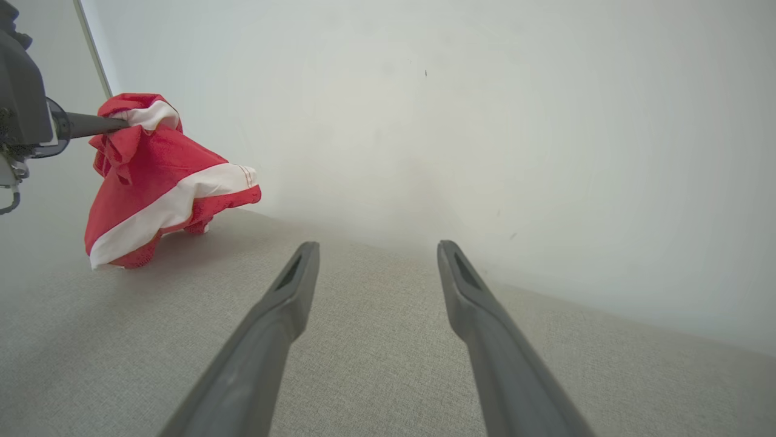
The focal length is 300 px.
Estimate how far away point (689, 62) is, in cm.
31.7
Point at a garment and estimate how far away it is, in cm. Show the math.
Position in the image: (171, 184)
Opposite edges: (110, 99), (178, 229)
Size in pixels = sqrt((178 - 110)^2 + (229 - 99)^2) = 147 px
True size: about 15.3 cm
Depth = focal length * true size / size in pixels = 300 * 15.3 / 147 = 31.2 cm
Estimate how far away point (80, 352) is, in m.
0.274
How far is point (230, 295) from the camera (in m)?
0.338
